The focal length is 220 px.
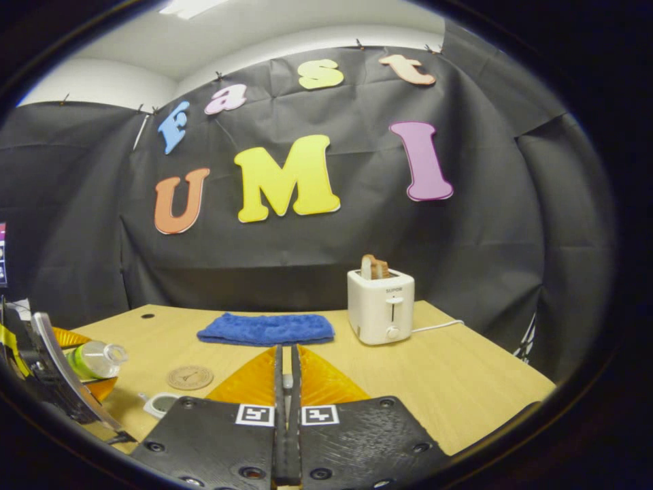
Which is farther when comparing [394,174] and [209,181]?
[209,181]

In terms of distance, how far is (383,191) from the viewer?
2.040ft

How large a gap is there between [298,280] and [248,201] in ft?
1.158

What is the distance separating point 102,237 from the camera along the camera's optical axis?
0.638 meters

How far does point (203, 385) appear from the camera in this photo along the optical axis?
0.251m

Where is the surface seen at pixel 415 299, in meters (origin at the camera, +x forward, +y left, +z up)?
(0.639, -0.288, -0.189)

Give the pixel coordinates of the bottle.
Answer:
(94, 359)

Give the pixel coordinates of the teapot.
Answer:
(160, 403)

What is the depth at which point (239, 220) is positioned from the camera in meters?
0.708

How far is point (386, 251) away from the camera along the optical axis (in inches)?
24.67

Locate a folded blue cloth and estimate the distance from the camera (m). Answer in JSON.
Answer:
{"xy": [266, 329], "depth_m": 0.502}

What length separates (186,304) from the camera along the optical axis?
73.0cm

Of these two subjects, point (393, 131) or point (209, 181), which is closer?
point (393, 131)

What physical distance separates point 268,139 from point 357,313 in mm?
733

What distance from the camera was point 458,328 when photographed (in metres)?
0.413

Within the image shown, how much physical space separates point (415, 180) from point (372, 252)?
28.0 cm

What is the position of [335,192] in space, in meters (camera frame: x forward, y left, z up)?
(0.661, -0.030, 0.184)

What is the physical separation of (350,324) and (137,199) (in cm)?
115.8

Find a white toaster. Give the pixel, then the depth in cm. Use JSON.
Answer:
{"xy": [381, 306], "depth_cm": 40.2}

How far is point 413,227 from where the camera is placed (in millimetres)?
605

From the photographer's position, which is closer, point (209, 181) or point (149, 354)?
point (149, 354)
